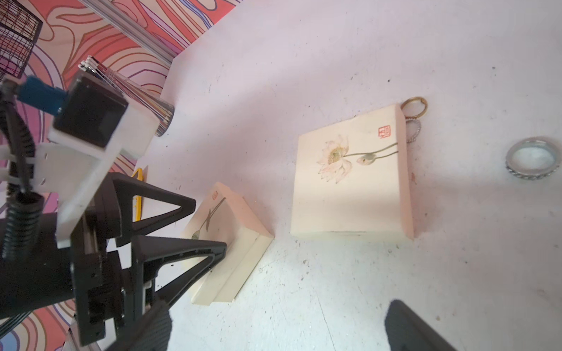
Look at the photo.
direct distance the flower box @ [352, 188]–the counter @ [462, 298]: 3.6in
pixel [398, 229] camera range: 5.9in
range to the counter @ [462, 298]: 5.8in
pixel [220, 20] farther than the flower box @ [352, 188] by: 17.3in
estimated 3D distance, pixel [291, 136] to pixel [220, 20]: 19.3in
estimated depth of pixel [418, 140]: 7.8in
